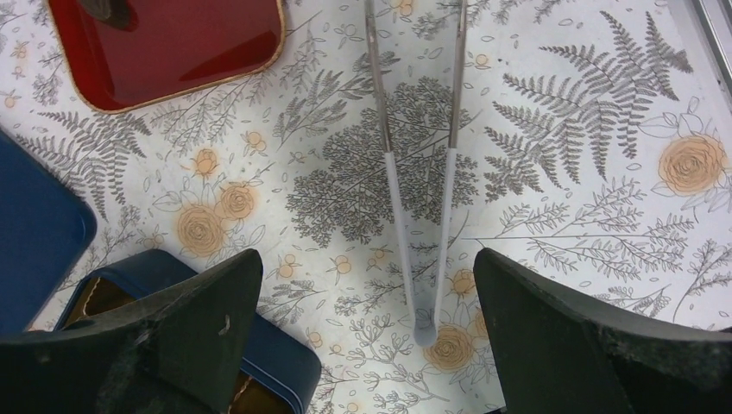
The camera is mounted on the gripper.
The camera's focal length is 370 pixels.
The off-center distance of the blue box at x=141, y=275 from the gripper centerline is 16.4 cm left.
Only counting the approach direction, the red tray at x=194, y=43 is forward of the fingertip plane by 19.2 cm.
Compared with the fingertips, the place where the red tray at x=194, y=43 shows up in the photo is higher.
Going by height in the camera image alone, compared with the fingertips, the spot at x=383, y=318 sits lower.
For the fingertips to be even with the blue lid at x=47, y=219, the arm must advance 11.4 cm.
